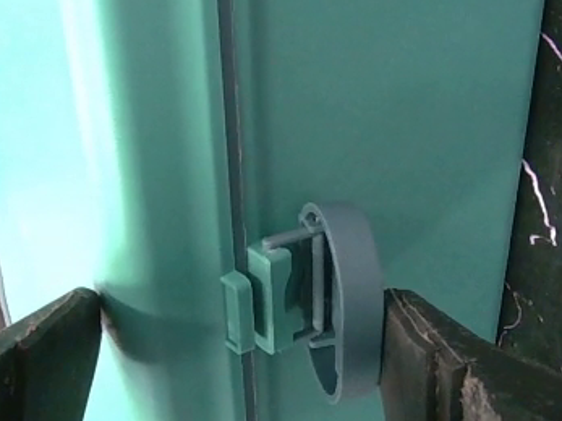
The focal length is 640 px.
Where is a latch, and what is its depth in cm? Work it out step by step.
Location: (311, 292)
Opposite edges: (225, 302), (383, 302)
Size in the image = 383 − 225 = 158 px
Physical size ≈ 3.5 cm
Distance from the camera = focal length × physical size / size in the image = 640 × 3.5 / 158 = 14.2 cm
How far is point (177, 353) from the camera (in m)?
0.146
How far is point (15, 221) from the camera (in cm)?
20.1
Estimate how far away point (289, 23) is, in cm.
13.1
